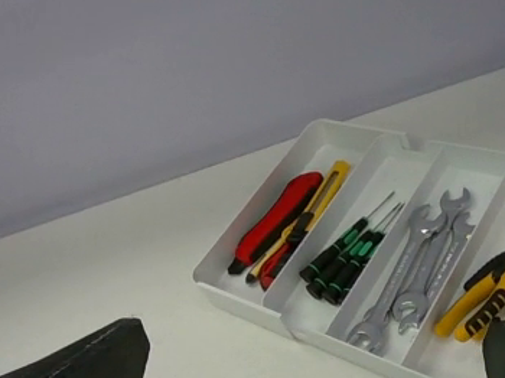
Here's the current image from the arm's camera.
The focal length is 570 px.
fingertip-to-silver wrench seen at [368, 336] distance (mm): 391
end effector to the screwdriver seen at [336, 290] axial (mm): 261
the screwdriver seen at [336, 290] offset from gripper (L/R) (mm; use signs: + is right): 24
